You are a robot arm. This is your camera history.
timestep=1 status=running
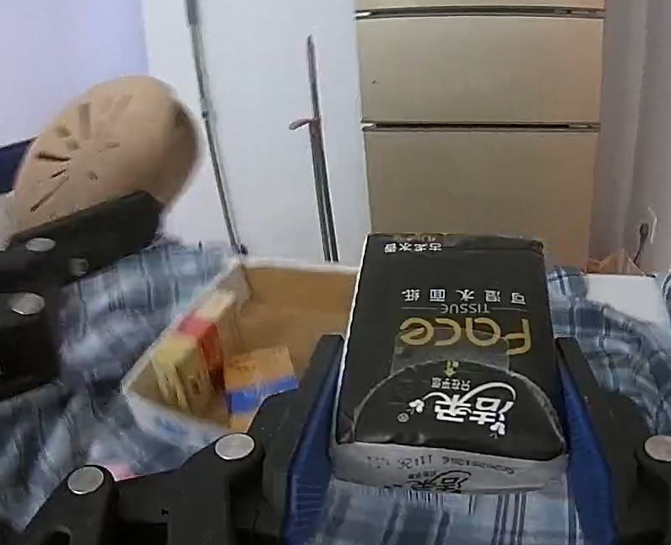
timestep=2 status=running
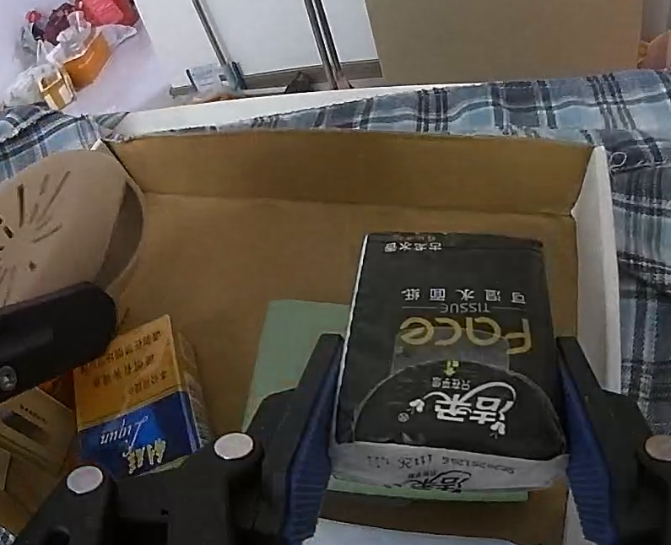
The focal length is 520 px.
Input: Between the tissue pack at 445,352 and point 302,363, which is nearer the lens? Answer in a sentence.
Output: Of the tissue pack at 445,352 and point 302,363, the one nearer the lens is the tissue pack at 445,352.
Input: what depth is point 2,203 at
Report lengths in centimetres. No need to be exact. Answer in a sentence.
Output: The camera sees point 2,203 at a depth of 15 cm.
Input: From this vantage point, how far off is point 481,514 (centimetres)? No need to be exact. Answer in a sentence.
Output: The photo places point 481,514 at a depth of 14 cm.
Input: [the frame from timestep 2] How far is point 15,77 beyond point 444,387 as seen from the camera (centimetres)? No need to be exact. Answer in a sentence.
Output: The extra depth of point 15,77 over point 444,387 is 224 cm.
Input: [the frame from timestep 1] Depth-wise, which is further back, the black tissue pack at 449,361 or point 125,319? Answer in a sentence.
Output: Measured from the camera, the farther of the black tissue pack at 449,361 and point 125,319 is point 125,319.
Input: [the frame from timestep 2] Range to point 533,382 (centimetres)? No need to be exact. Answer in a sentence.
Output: The scene depth at point 533,382 is 10 cm.
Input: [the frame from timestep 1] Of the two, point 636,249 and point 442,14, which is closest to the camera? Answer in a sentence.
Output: Looking at point 636,249 and point 442,14, what sits nearer the lens is point 442,14.
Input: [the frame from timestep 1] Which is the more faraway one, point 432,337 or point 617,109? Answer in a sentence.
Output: Of point 432,337 and point 617,109, the one sitting further away is point 617,109.
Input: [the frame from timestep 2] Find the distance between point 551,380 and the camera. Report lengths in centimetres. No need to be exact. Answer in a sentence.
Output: The distance from the camera to point 551,380 is 10 cm.
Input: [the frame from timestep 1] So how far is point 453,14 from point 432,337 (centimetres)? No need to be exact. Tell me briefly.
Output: Straight-line distance, point 453,14 to point 432,337: 101 cm.
